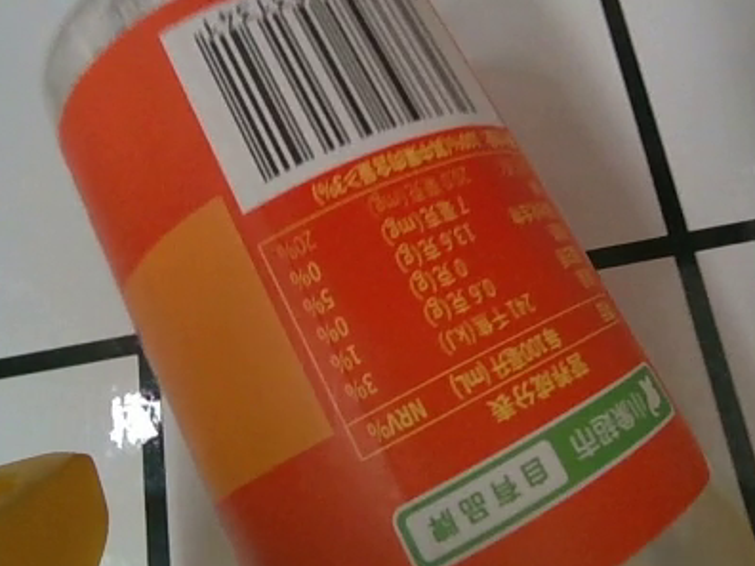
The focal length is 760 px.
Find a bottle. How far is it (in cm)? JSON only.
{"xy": [452, 467], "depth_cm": 7.2}
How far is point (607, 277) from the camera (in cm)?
13.5
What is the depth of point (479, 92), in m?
0.097
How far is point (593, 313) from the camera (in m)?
0.084
